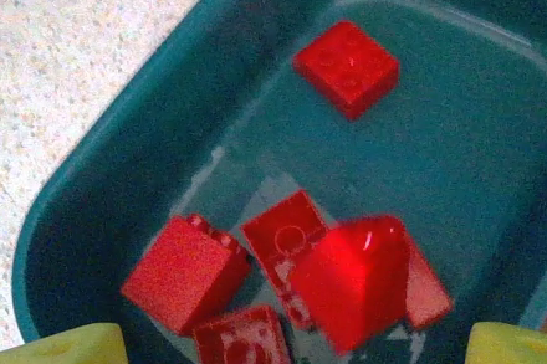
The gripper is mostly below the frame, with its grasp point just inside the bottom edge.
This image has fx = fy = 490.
Relative to where the jaws point in the wrist view, the dark teal tray at (530, 25) is 0.03 m up.
Centering the tool tip on the dark teal tray at (530, 25) calls for a sideways translation of 0.11 m right.
The in-plane displacement between the gripper axis and the red lego brick at (351, 68) amounts to 0.03 m right and 0.01 m up.
The axial distance from the jaws to the dark teal tray at (530, 25) is 0.16 m.
Along where the gripper points, the separation between its tips and the red lego brick at (351, 68) is 0.16 m.
